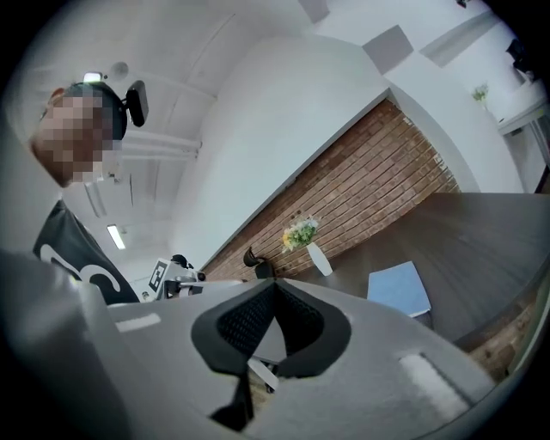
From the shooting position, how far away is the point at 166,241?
309.9cm

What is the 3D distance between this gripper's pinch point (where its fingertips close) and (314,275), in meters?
0.820

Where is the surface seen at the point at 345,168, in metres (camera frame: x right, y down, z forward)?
(0.474, -0.329, 0.790)

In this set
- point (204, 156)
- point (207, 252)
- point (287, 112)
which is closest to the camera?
point (287, 112)

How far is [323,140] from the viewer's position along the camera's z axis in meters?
0.717

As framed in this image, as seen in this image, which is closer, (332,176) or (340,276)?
(340,276)

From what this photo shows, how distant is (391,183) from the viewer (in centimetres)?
63.6

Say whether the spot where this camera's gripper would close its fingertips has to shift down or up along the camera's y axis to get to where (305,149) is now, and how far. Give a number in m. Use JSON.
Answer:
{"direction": "up", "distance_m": 0.493}

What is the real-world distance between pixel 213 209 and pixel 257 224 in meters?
0.628

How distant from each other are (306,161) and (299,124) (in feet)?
0.912

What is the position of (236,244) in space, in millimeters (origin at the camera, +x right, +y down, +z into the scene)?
(-473, 346, 1556)

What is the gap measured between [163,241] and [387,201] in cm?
464.7

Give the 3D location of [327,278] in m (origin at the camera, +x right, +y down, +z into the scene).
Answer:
(0.288, 0.336, 0.643)

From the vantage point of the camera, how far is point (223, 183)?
1.329 m

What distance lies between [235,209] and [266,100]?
104.5 cm

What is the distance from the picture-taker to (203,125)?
1497 mm

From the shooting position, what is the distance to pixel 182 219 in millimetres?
2235

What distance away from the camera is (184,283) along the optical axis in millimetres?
169

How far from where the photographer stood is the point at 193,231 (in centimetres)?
197.2

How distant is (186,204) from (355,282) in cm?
245.6

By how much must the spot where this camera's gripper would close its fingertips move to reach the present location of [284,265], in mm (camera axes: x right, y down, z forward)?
(100, 414, 1074)

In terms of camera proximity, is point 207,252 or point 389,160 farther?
point 207,252

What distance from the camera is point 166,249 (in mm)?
2998

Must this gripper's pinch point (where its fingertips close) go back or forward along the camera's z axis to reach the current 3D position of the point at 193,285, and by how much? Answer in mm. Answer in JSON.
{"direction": "forward", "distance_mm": 59}

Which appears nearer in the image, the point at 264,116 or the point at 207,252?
the point at 264,116

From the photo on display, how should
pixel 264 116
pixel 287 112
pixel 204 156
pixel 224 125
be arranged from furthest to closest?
pixel 204 156
pixel 224 125
pixel 264 116
pixel 287 112

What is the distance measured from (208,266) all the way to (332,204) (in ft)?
7.658
